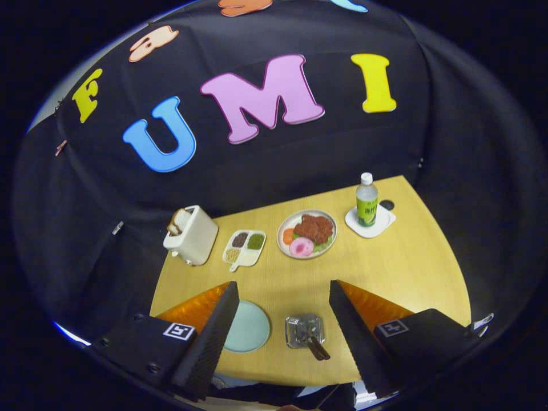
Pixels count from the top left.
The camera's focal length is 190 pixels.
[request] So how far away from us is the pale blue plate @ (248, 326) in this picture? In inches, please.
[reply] The camera is 16.5 inches from the pale blue plate @ (248, 326).
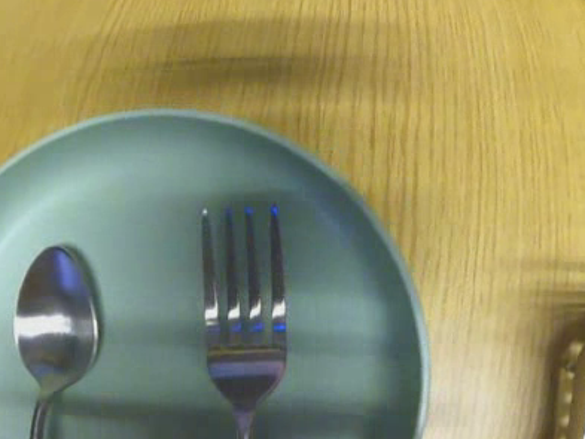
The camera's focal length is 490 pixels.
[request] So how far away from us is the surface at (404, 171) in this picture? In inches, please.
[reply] The camera is 7.6 inches from the surface at (404, 171).
